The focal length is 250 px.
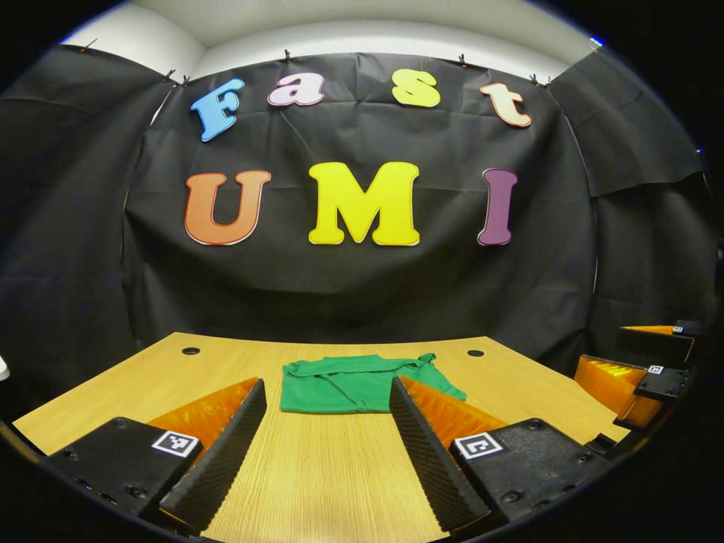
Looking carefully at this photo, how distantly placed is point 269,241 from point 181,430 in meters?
0.731

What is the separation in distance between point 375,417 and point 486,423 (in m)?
0.363

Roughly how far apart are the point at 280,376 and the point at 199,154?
93.6 centimetres

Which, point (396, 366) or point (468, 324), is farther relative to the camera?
point (468, 324)

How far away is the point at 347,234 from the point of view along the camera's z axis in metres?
0.761

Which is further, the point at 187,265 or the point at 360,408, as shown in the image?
the point at 187,265

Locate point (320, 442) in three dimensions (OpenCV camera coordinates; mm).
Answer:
(-50, 300, 282)

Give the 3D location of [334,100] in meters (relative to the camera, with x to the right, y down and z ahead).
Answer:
(-0.072, -0.764, 0.724)

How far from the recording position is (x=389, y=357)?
2.096 ft

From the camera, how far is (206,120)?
0.667 metres

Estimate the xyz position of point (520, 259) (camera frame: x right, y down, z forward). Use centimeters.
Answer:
(62.1, -5.5, 79.2)

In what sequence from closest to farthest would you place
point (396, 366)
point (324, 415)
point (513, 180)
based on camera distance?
point (324, 415)
point (396, 366)
point (513, 180)

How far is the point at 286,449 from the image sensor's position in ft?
0.822

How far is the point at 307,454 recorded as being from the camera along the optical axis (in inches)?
9.80

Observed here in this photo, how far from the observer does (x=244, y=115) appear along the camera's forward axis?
0.692 m

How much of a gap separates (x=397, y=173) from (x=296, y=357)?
73.5cm

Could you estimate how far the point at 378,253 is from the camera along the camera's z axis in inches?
30.23

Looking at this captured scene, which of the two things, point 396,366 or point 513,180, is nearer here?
point 396,366

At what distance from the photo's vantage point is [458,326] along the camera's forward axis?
83.5cm

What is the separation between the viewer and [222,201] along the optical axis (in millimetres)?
703

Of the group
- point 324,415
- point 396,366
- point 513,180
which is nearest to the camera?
point 324,415

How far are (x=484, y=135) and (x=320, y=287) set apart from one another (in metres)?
1.034

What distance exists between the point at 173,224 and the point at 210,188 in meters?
0.200
